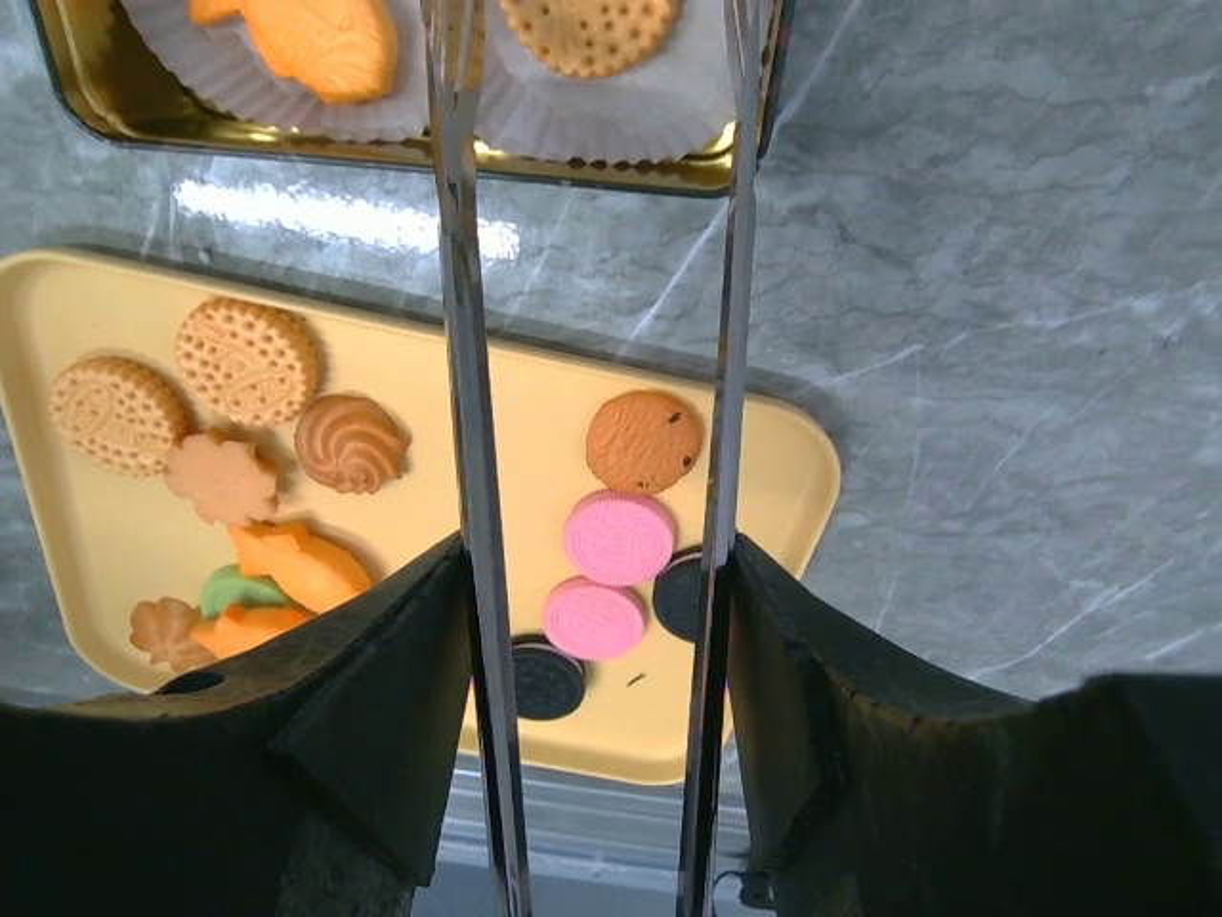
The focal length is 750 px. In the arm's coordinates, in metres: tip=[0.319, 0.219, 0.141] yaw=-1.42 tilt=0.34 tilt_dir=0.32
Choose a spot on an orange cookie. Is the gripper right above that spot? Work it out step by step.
Orange cookie: at (646, 434)
Spot straight below the gripper: (636, 317)
Gap right in the image ≈ 0.004 m
Gap up in the image ≈ -0.041 m
Image right, in the arm's axes = (cos(yaw), sin(yaw)) = (cos(-1.42), sin(-1.42)) = (0.150, -0.989)
Image up, in the arm's axes = (-sin(yaw), cos(yaw)) = (0.989, 0.150)
Move = gap right * image right + gap up * image up = 0.004 * (0.150, -0.989) + (-0.041) * (0.989, 0.150) = (-0.040, -0.010) m
New position = tip + move = (0.319, 0.219) + (-0.040, -0.010) = (0.279, 0.209) m
Distance to move = sqrt((-0.040)^2 + (-0.010)^2) = 0.041 m
Lined up (within 0.02 m)? 0.041 >= 0.02, so no
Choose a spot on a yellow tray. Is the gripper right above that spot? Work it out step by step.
Yellow tray: at (125, 543)
Spot straight below the gripper: (636, 317)
Gap right in the image ≈ -0.221 m
Gap up in the image ≈ -0.105 m
Image right, in the arm's axes = (cos(yaw), sin(yaw)) = (cos(-1.42), sin(-1.42)) = (0.150, -0.989)
Image up, in the arm's axes = (-sin(yaw), cos(yaw)) = (0.989, 0.150)
Move = gap right * image right + gap up * image up = -0.221 * (0.150, -0.989) + (-0.105) * (0.989, 0.150) = (-0.137, 0.203) m
New position = tip + move = (0.319, 0.219) + (-0.137, 0.203) = (0.182, 0.422) m
Distance to move = sqrt((-0.137)^2 + 0.203^2) = 0.245 m
Lined up (within 0.02 m)? 0.245 >= 0.02, so no
